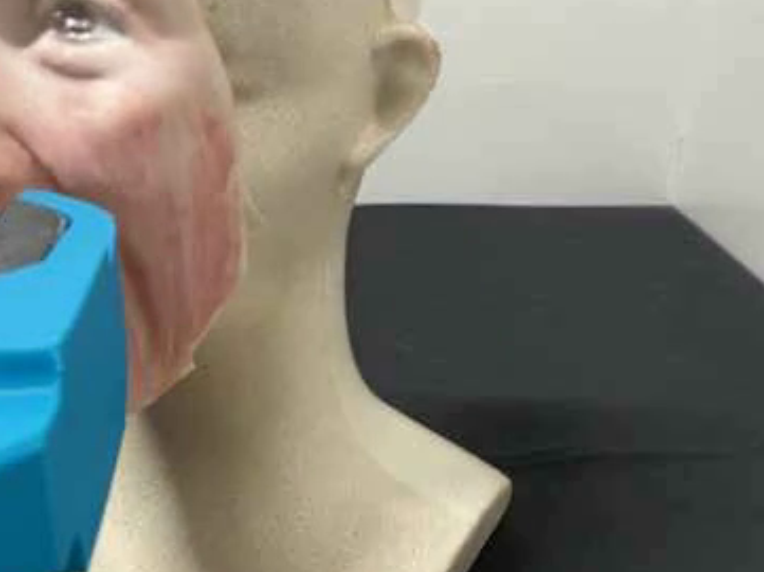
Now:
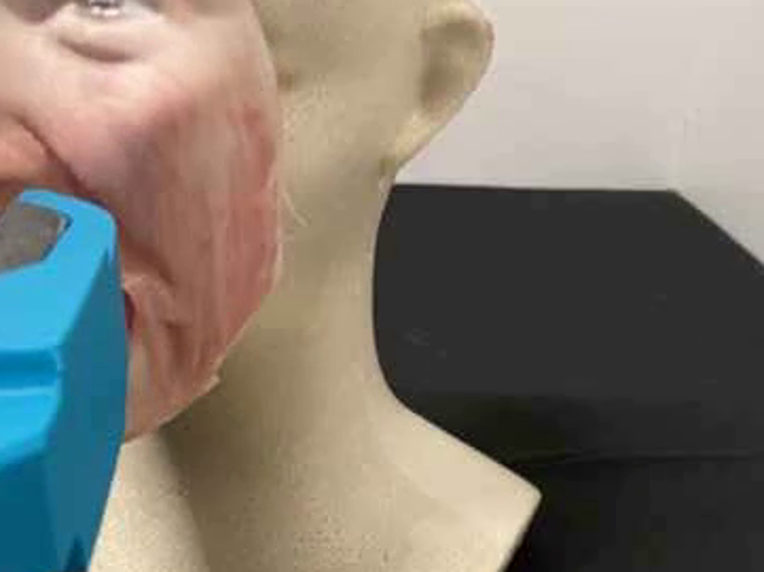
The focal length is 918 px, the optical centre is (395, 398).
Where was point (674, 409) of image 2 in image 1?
[654, 410]
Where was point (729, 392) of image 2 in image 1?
[709, 394]
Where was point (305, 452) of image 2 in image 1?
[279, 436]
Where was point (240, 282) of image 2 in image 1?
[207, 274]
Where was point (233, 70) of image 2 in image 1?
[193, 85]
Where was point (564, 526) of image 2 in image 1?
[542, 518]
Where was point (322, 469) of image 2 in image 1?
[295, 452]
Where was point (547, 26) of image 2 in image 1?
[545, 50]
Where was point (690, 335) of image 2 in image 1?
[677, 342]
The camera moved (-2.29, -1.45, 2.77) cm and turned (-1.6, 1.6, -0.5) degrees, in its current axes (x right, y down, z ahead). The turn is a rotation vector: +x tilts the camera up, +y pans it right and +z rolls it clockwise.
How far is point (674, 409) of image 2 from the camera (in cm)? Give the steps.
Same point in image 1: (654, 410)
Lens distortion: small
Without the rotation = (654, 410) rotated by (1.6, -1.6, 0.5) degrees = (627, 386)
Disparity in x = 627 - 674 = -47 px
Pixels from centre = 627 - 395 = 232 px
Depth = (focal length * move right - pixels from centre * move ahead) / disparity = (918 * (-2.29) - 232 * 2.77) / (-47) = (-2102.22 - 642.64) / (-47) = -2744.86 / (-47) = 58.4 cm
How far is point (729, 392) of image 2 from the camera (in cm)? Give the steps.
Same point in image 1: (709, 394)
Lens distortion: small
Without the rotation = (709, 394) rotated by (1.6, -1.6, 0.5) degrees = (681, 371)
Disparity in x = 681 - 729 = -48 px
Pixels from centre = 681 - 395 = 286 px
Depth = (focal length * move right - pixels from centre * move ahead) / disparity = (918 * (-2.29) - 286 * 2.77) / (-48) = (-2102.22 - 792.22) / (-48) = -2894.44 / (-48) = 60.3 cm
